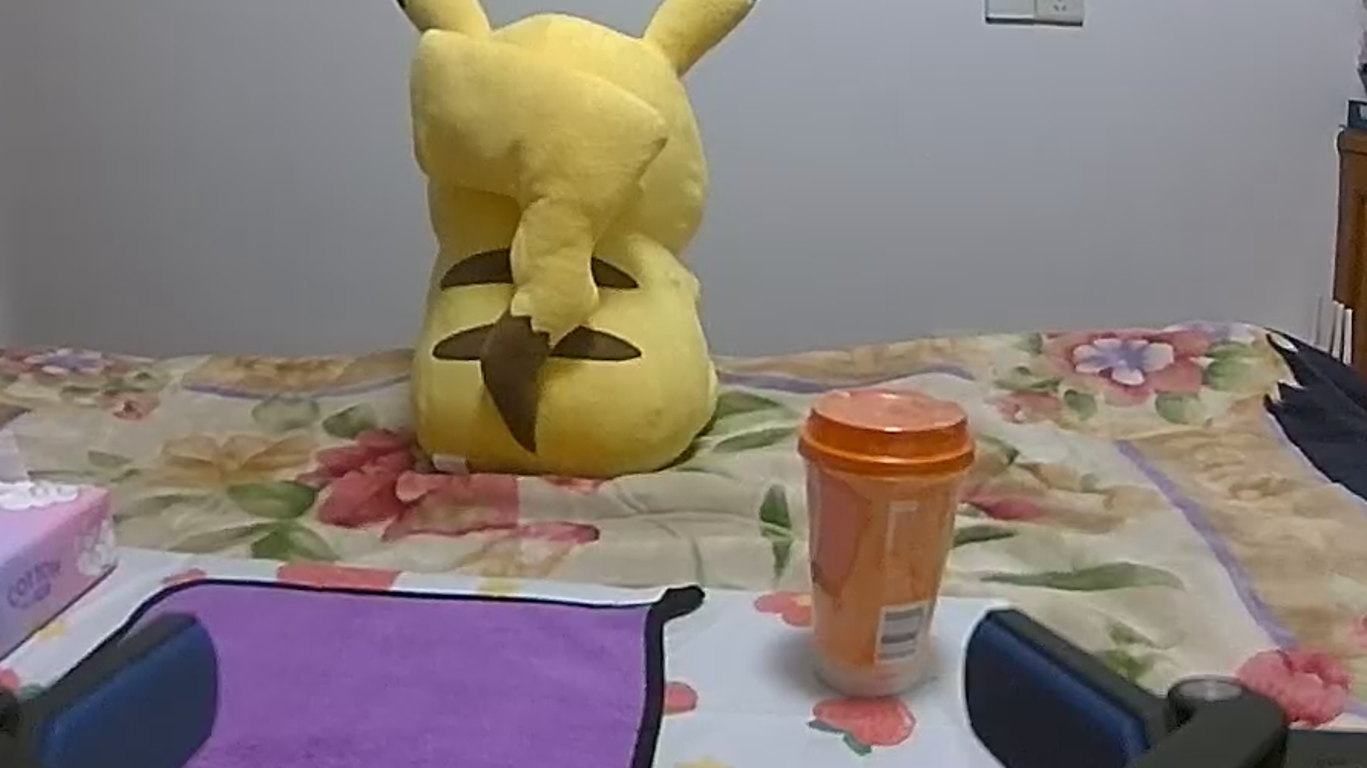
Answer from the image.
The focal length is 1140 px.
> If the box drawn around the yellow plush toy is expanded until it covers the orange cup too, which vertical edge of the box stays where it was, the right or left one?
Left
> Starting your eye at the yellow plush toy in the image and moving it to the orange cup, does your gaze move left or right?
Right
